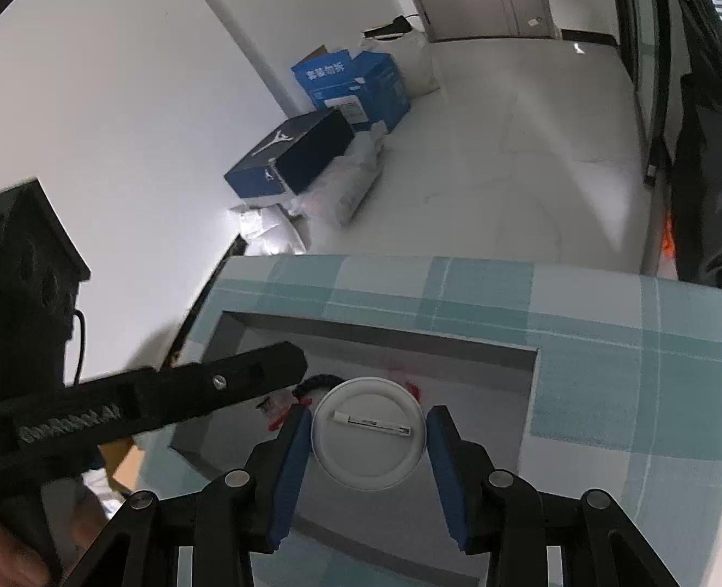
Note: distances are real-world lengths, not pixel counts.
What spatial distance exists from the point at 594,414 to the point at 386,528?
0.13 metres

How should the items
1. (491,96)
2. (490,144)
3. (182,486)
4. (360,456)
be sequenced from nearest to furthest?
(360,456), (182,486), (490,144), (491,96)

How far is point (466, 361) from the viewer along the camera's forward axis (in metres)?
0.15

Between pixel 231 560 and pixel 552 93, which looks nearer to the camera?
pixel 231 560

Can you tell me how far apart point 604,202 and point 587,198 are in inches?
1.90

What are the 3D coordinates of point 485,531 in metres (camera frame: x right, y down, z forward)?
(0.028, 0.053, 0.058)

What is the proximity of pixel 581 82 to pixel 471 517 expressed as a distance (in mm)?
1651

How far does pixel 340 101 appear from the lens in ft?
3.73

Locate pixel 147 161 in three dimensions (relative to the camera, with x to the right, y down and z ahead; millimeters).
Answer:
(-611, -396, 771)

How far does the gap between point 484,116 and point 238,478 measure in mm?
1311

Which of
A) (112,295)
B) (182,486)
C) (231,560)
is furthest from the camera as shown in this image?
(112,295)

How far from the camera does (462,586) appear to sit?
86 mm

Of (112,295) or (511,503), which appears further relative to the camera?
(112,295)

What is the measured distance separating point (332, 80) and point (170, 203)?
713 mm

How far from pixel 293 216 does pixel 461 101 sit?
835 mm

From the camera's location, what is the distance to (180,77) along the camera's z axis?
763mm

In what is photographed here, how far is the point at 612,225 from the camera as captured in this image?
0.64 m

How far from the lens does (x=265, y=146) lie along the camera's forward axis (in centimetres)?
97.9

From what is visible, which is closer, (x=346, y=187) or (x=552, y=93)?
(x=346, y=187)

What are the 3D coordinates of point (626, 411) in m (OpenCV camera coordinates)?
(0.142, 0.059, 0.130)

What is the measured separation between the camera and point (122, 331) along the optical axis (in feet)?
2.60

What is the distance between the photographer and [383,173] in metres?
1.06

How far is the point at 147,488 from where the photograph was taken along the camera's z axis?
0.751ft
